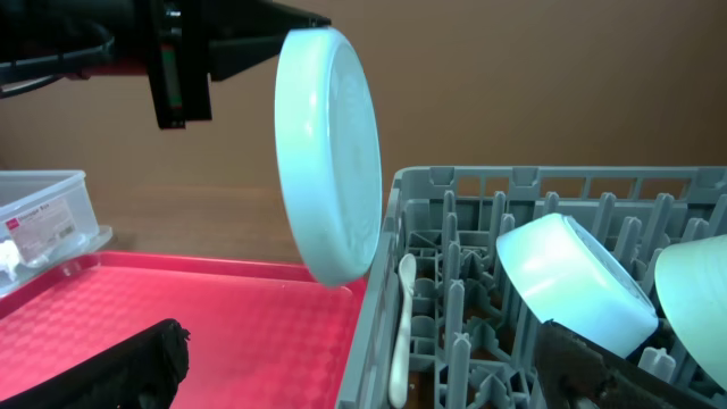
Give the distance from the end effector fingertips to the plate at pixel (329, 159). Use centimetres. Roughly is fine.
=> 11
